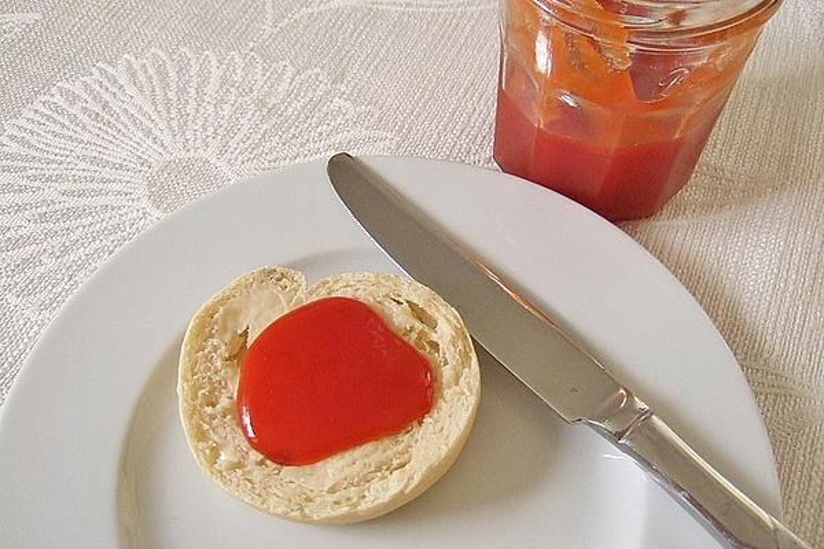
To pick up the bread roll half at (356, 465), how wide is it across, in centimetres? Approx. 8.3 centimetres
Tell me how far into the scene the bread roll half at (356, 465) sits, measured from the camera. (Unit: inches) Approx. 14.8 inches
